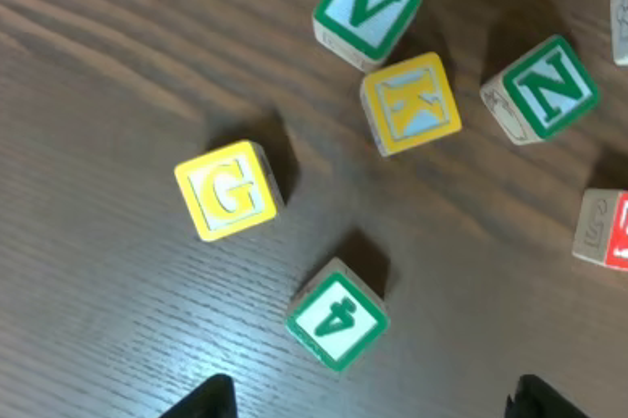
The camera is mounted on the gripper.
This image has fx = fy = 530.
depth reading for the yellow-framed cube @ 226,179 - 19 centimeters
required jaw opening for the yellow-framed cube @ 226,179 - 3 centimeters
